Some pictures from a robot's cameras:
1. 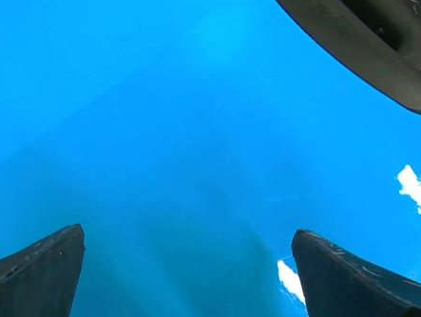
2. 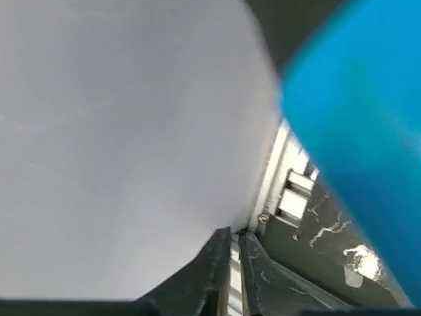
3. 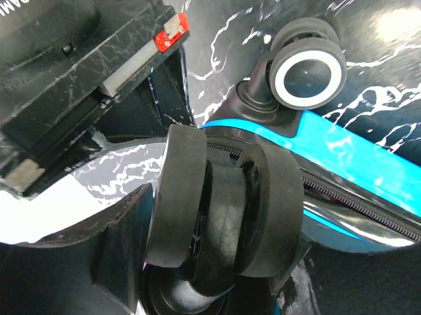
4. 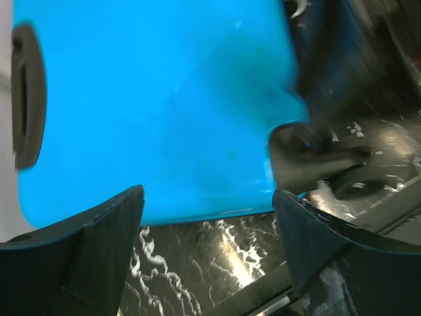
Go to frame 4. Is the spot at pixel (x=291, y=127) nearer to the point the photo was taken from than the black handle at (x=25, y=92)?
Yes.
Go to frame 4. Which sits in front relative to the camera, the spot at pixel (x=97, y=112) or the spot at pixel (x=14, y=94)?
The spot at pixel (x=97, y=112).
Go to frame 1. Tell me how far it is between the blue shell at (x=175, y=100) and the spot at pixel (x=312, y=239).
About 0.112 m.
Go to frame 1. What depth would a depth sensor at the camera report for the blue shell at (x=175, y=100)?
About 0.207 m.
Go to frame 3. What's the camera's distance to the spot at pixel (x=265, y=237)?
About 0.089 m.
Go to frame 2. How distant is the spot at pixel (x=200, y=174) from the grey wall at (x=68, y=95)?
About 0.142 m.
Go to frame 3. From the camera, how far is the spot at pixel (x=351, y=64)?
About 0.216 m.
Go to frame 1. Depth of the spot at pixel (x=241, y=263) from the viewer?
About 0.177 m.
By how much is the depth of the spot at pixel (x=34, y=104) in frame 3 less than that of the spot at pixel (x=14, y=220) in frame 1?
0.100 m.
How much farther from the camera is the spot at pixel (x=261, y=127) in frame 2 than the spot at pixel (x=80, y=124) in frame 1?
0.165 m.
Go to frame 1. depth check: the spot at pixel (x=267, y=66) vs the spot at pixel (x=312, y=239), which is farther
The spot at pixel (x=267, y=66).
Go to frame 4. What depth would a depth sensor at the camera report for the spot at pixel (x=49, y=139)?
About 0.328 m.
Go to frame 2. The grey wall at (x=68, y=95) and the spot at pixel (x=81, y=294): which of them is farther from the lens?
The spot at pixel (x=81, y=294).
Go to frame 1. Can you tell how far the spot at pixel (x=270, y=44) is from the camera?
About 0.225 m.
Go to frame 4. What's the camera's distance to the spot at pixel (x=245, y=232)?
About 0.442 m.
